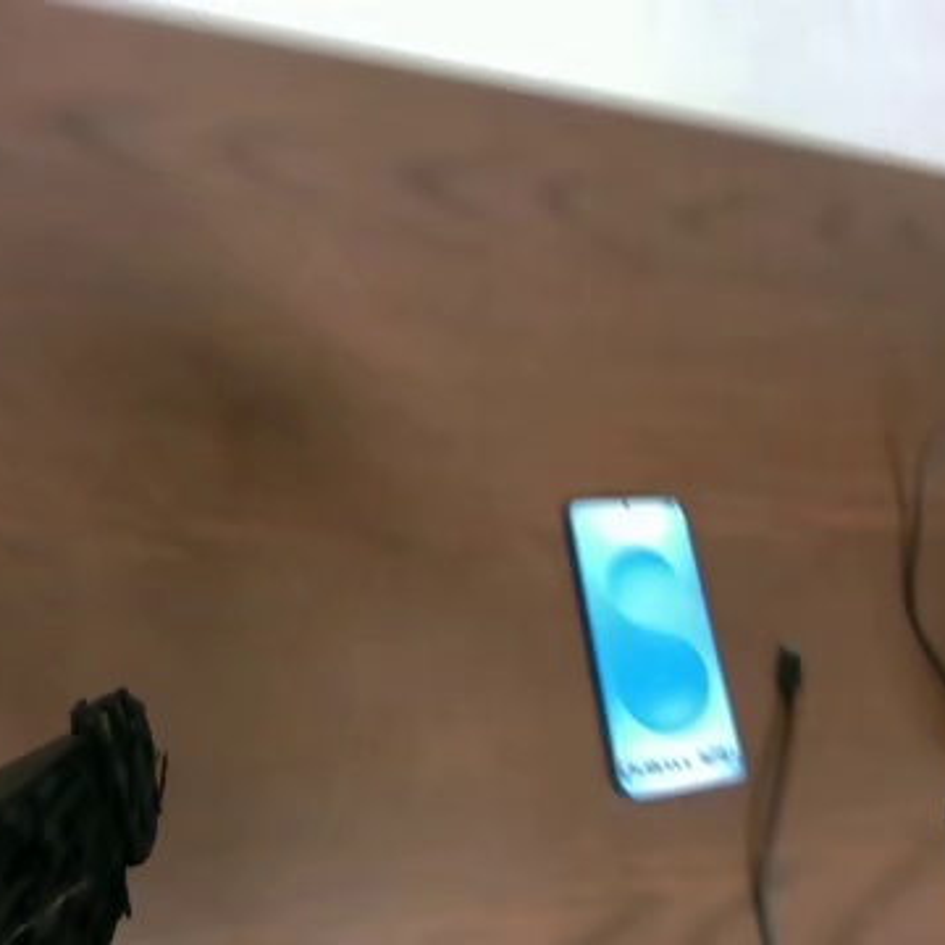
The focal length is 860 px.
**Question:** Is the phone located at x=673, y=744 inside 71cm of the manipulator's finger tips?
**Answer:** Yes

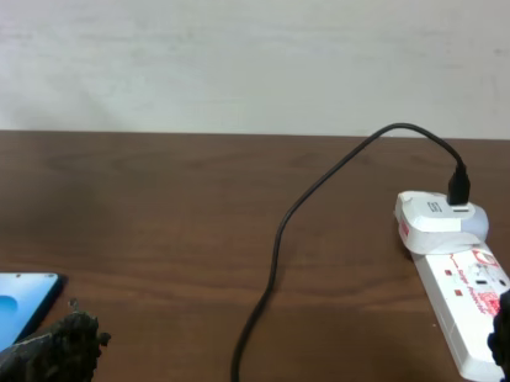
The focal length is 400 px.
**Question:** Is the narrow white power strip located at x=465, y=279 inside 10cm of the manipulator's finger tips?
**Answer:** No

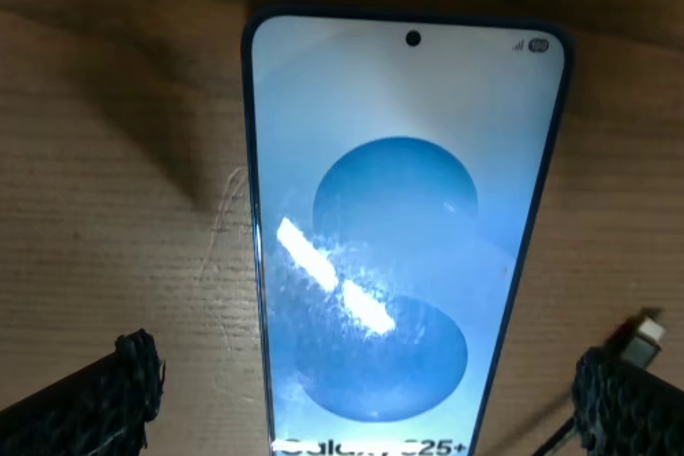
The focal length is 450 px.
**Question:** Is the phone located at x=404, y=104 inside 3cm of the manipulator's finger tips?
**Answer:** No

